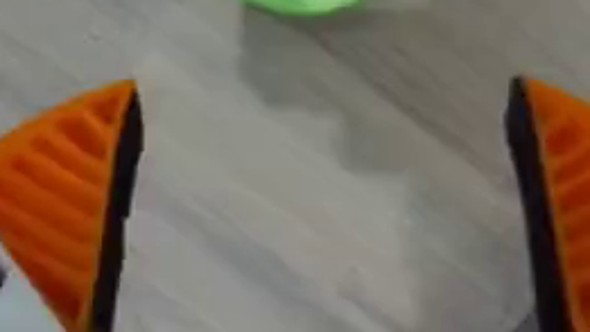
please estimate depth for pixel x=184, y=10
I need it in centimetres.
36.3 centimetres or so.
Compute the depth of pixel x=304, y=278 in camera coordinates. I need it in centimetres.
40.7 centimetres.
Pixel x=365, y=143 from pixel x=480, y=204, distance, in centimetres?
That's roughly 6.0 centimetres.
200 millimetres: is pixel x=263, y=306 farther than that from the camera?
Yes
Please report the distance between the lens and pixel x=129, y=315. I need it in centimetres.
Roughly 42.6 centimetres.
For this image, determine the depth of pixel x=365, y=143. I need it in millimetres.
Roughly 378 millimetres.
